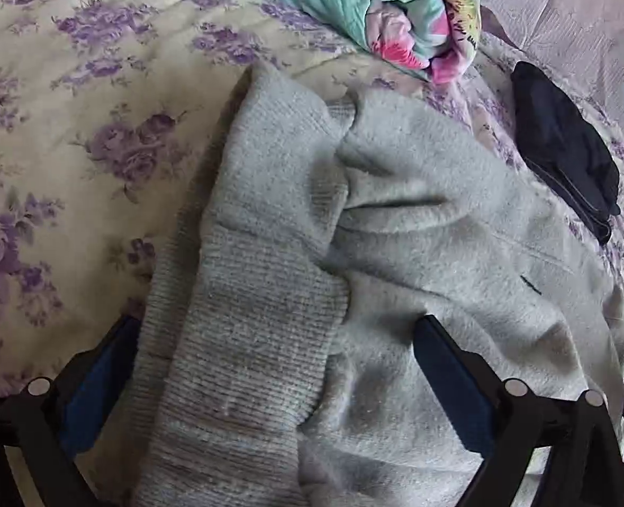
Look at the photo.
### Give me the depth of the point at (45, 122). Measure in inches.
4 in

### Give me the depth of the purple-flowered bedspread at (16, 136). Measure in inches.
4 in

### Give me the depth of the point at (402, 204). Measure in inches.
5 in

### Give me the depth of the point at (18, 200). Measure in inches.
4 in

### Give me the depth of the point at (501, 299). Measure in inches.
5 in

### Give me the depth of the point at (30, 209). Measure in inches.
4 in

